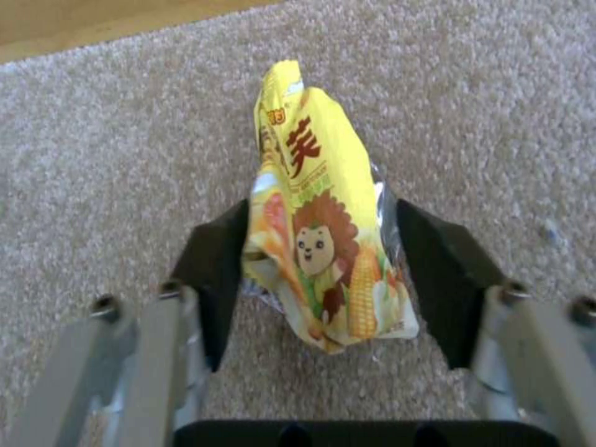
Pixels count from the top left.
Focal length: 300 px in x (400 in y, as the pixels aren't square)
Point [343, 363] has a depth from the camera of 170 millimeters.
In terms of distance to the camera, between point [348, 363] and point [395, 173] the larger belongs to point [395, 173].
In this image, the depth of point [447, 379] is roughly 171 millimeters.
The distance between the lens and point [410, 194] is 197 millimeters.
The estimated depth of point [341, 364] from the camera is 169 millimeters.
